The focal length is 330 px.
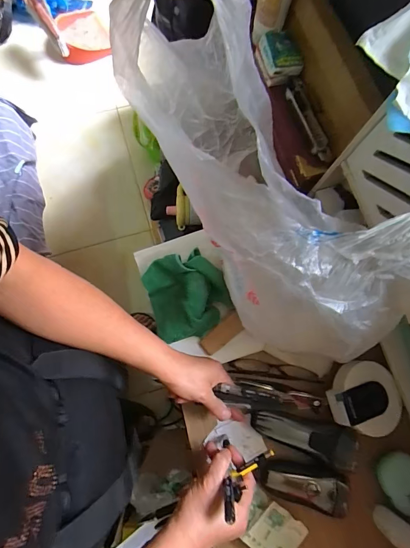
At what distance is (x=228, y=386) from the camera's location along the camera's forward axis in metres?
0.458

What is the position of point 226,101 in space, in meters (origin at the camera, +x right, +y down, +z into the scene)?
(0.024, -0.196, 0.365)

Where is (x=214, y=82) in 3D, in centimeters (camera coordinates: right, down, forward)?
(0.9, -19.4, 32.3)

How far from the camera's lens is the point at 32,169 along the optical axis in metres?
1.125

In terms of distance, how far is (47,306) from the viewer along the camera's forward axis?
32.6 cm

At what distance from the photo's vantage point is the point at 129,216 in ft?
4.551

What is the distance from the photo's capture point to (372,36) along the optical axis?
11.05 inches

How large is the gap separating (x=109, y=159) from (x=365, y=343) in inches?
55.03

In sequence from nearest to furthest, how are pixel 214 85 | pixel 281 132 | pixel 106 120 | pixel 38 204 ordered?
pixel 214 85
pixel 281 132
pixel 38 204
pixel 106 120

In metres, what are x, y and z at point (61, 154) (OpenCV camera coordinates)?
(-0.659, -0.547, 1.448)

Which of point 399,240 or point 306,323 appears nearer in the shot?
point 399,240

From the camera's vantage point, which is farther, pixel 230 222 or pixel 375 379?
pixel 375 379

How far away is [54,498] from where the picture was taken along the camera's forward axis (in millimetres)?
278

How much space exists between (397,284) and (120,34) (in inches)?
12.45

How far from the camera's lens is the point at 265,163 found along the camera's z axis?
0.933 ft

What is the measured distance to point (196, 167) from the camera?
0.281 metres

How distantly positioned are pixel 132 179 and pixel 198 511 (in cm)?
129.7

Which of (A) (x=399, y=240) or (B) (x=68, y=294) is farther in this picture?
(B) (x=68, y=294)

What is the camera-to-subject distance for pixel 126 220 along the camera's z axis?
4.539ft

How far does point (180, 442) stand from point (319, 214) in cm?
106.8

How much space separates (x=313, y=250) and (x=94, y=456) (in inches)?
11.05

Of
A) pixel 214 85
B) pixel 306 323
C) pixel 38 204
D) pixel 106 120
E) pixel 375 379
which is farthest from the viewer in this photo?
pixel 106 120

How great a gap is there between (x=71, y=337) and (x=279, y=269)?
22.8 cm
